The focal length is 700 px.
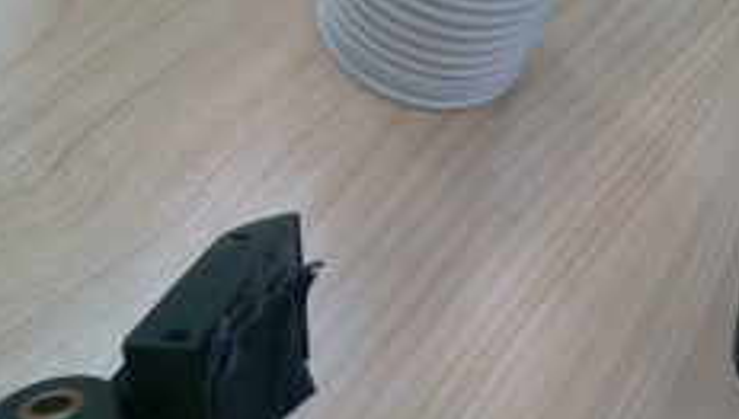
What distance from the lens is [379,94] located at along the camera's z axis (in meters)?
0.224

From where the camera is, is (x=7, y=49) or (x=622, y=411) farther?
(x=7, y=49)

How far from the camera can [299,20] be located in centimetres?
23.6

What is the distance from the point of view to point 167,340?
70mm

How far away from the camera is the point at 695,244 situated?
0.707 feet

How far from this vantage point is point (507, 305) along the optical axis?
193 millimetres

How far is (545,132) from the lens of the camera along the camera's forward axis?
0.751 ft

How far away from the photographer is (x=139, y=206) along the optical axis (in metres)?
0.192

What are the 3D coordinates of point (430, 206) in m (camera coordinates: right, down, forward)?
(0.019, -0.001, 0.207)

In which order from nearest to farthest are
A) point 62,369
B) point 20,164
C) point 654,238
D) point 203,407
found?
point 203,407, point 62,369, point 20,164, point 654,238

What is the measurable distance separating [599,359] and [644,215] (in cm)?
5.6

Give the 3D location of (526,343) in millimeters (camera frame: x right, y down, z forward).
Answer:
(44, 37, 188)

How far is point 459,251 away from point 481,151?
3.8 cm

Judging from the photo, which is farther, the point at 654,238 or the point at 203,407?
the point at 654,238

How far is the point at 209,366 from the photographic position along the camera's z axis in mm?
70

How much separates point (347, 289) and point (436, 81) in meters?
0.071

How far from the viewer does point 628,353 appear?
0.191 meters

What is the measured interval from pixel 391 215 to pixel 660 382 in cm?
9.1

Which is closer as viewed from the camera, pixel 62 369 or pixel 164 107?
pixel 62 369

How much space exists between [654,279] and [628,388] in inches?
1.50

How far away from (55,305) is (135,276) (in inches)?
0.74

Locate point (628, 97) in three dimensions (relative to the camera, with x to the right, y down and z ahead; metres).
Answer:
(0.094, -0.040, 0.244)

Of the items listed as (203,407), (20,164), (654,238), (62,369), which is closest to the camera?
(203,407)
